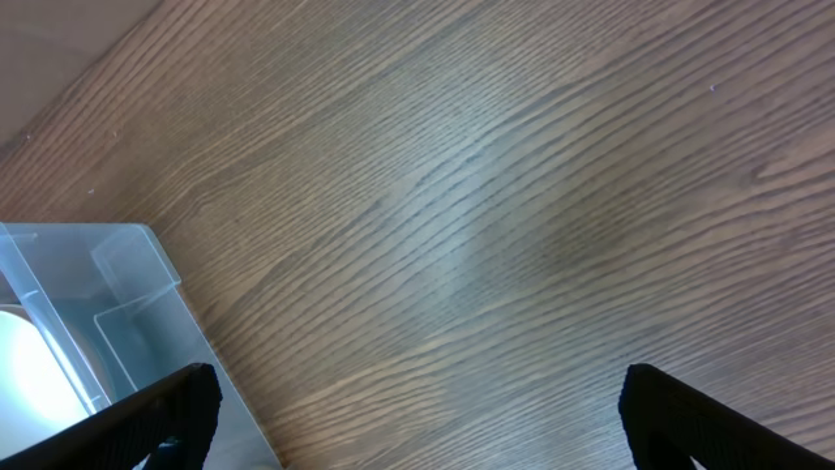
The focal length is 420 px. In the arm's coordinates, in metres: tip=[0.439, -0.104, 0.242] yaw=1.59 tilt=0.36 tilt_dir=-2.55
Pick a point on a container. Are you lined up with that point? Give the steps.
Container: at (91, 278)
Spot straight below the gripper: (478, 240)
Error right in the image: about -0.315 m
Error up in the image: about -0.037 m
Image right, in the arm's axes = (cos(yaw), sin(yaw)) = (cos(1.59), sin(1.59)) = (-0.019, 1.000)
Image up, in the arm's axes = (-sin(yaw), cos(yaw)) = (-1.000, -0.019)
Move = error right * image right + error up * image up = -0.315 * (-0.019, 1.000) + (-0.037) * (-1.000, -0.019) = (0.043, -0.314) m
Goal = tip + move = (0.439, -0.104) + (0.043, -0.314) = (0.482, -0.418) m
Length of the move = sqrt(0.043^2 + (-0.314)^2) = 0.317 m
Lined up (within 0.02 m)? 0.317 >= 0.02, so no
